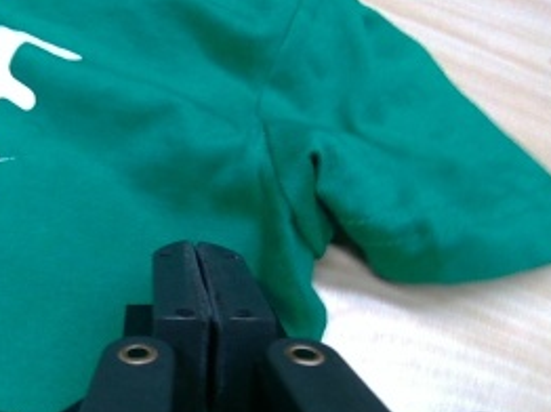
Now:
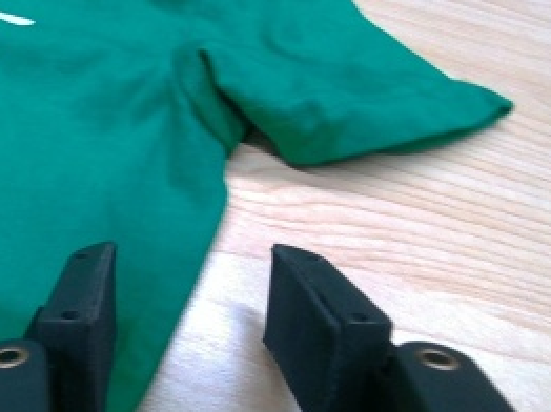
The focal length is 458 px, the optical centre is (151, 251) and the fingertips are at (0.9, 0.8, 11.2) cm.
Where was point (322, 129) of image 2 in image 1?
[429, 253]
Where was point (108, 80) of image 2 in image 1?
[178, 144]
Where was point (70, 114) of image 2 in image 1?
[135, 184]
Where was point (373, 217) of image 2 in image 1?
[452, 365]
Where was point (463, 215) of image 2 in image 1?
[546, 369]
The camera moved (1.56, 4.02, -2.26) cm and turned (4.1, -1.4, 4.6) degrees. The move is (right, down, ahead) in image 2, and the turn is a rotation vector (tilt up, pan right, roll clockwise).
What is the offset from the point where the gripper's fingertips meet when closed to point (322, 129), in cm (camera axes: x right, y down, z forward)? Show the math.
Match in image 1: (429, 253)
Lens distortion: small
Corrected for the turn = (429, 253) rotated by (-4.1, 1.4, -4.6) degrees = (445, 263)
Shift in y = 263 - 129 = 134 px
Pixels from centre = 263 - 251 = 12 px
Depth = (focal length · move down - pixels from centre · move ahead) / shift = (458 · 4.02 - 12 · (-2.26)) / 134 = (1841.16 - (-27.12)) / 134 = 1868.28 / 134 = 13.9 cm
Right of the camera = (x - centre x) · depth / focal length = (322 - 151) · 13.9 / 458 = 5.2 cm
Down from the camera = (y - centre y) · depth / focal length = (129 - 251) · 13.9 / 458 = -3.7 cm
From the fingertips = (right, down, depth) - fingertips = (5.2, -3.7, 13.9) - (0.9, 0.8, 11.2) = (4.3, -4.5, 2.7) cm
Between the fingers? no
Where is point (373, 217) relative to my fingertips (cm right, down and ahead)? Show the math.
Match in image 1: (452, 365)
Lens distortion: small
Corrected for the turn = (452, 365) rotated by (-4.1, 1.4, -4.6) degrees = (484, 377)
Shift in y = 377 - 217 = 160 px
Pixels from centre = 377 - 251 = 126 px
Depth = (focal length · move down - pixels from centre · move ahead) / shift = (458 · 4.02 - 126 · (-2.26)) / 160 = (1841.16 - (-284.76)) / 160 = 2125.92 / 160 = 13.3 cm
Right of the camera = (x - centre x) · depth / focal length = (373 - 151) · 13.3 / 458 = 6.4 cm
Down from the camera = (y - centre y) · depth / focal length = (217 - 251) · 13.3 / 458 = -1.0 cm
From the fingertips = (right, down, depth) - fingertips = (6.4, -1.0, 13.3) - (0.9, 0.8, 11.2) = (5.5, -1.8, 2.1) cm
Between the fingers? no
